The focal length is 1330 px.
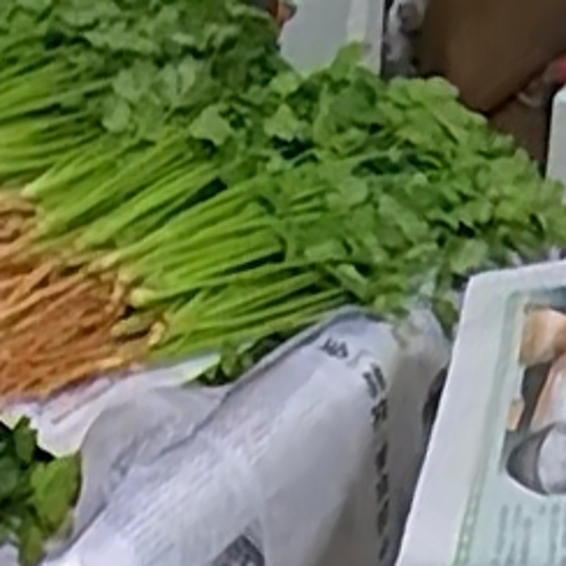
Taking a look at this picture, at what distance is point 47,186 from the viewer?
0.700 metres

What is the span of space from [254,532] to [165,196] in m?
0.190

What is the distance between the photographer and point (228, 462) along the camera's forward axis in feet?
2.015

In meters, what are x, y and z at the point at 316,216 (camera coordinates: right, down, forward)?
(0.018, -0.035, 0.710)

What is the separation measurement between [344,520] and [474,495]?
0.231 metres

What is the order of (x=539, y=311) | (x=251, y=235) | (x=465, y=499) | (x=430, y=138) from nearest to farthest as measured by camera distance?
(x=465, y=499) → (x=539, y=311) → (x=251, y=235) → (x=430, y=138)

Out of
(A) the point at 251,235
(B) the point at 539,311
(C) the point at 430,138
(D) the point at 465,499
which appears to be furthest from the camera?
(C) the point at 430,138

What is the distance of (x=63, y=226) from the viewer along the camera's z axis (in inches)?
26.59

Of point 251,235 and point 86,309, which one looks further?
point 251,235

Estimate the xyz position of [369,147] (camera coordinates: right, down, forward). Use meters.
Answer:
(0.050, -0.078, 0.767)

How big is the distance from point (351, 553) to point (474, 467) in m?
0.244

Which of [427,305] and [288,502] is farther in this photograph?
[427,305]

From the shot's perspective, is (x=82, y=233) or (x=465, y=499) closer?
(x=465, y=499)

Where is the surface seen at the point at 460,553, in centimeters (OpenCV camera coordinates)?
(5.6, 8.5, 42.7)

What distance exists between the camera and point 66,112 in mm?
753

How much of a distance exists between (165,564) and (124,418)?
66 millimetres

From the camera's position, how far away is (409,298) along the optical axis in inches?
27.88

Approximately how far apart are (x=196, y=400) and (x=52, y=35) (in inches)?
11.80

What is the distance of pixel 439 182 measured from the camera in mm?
768

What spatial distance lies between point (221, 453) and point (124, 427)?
49 mm

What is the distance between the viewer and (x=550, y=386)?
19.19 inches

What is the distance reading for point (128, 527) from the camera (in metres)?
0.583

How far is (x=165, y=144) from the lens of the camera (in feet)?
2.417
